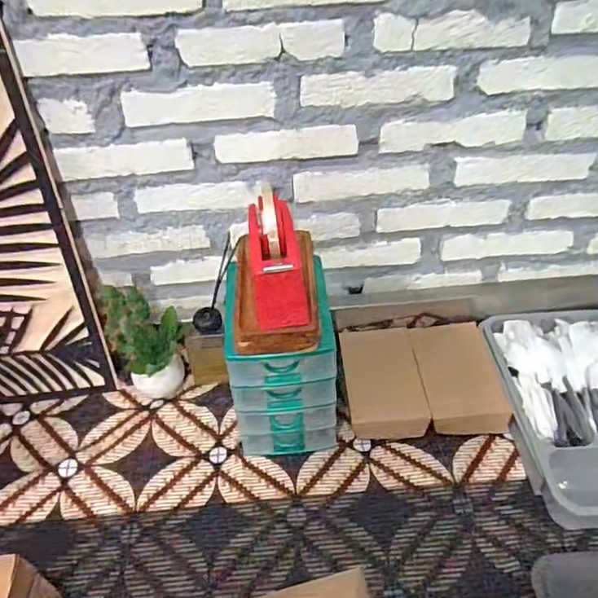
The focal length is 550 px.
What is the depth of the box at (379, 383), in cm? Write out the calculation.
Edges: (386, 329), (386, 439)
Actual size ~ 16.8 cm
Size in the image = 439 - 329 = 110 px
Distance = focal length * actual size / size in the image = 550 * 16.8 / 110 = 84.0 cm
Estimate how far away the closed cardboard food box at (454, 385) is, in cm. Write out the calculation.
Edges: (447, 325), (477, 434)
Actual size ~ 17.1 cm
Size in the image = sqrt((477 - 447)**2 + (434 - 325)**2) = 113 px
Distance = focal length * actual size / size in the image = 550 * 17.1 / 113 = 83.2 cm
